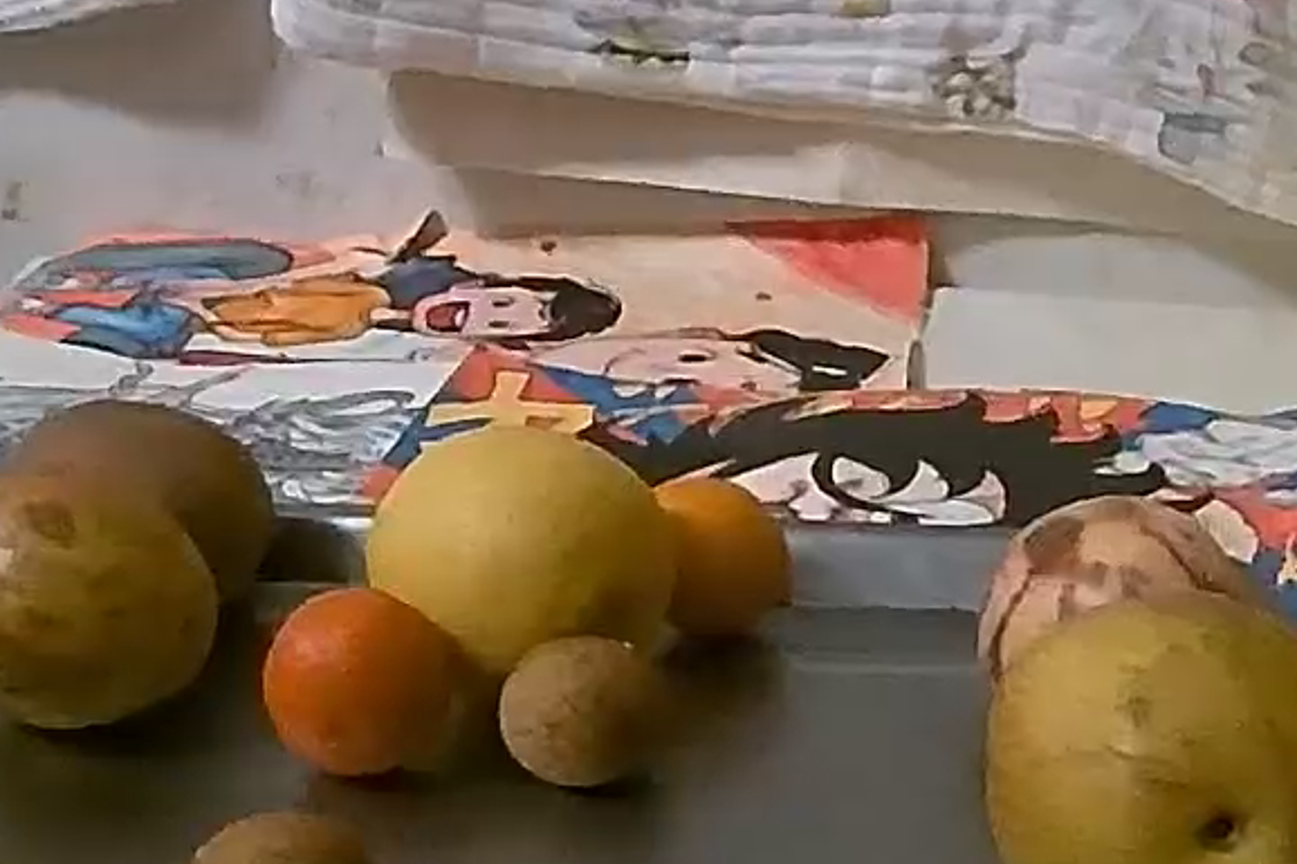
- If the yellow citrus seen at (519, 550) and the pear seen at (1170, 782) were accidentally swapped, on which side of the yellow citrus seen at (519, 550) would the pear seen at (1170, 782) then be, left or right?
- Left
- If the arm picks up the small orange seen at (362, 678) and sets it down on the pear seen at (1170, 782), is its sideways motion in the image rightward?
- Yes
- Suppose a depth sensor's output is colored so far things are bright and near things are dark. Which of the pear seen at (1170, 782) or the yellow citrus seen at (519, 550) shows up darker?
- The pear
